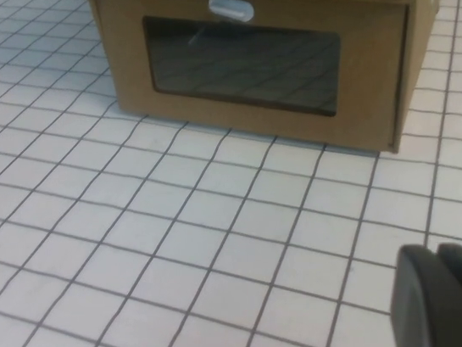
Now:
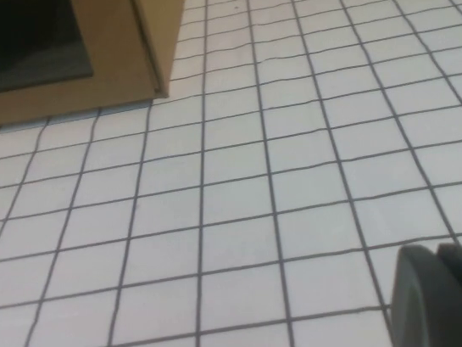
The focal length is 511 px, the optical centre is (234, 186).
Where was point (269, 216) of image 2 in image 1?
out of view
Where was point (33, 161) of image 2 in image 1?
[257, 178]
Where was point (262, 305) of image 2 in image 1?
out of view
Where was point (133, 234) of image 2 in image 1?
[344, 298]
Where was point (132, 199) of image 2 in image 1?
[347, 259]
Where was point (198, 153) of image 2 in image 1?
[422, 234]
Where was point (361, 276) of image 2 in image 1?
out of view
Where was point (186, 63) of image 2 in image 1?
[421, 117]
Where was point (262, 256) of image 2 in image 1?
out of view
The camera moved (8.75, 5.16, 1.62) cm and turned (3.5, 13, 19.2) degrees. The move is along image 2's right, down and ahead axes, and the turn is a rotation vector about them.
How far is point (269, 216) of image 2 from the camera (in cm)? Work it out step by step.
Match in image 1: out of view, so can't triangulate
Estimated depth ≈ 32.9 cm
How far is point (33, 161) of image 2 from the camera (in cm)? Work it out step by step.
Match in image 1: (257, 178)
Lens distortion: small
With the camera's turn undone = (257, 178) rotated by (-3.5, -13, -19.2) degrees = (143, 221)
Parallax in x = 143 − 33 = 110 px
Pixels from centre = 143 − 234 = -91 px
Depth = (focal length × move right − pixels from centre × move ahead) / parallax = (511 × 8.75 − (-91) × 1.62) / 110 = (4471.25 − (-147.42)) / 110 = 4618.67 / 110 = 42.0 cm
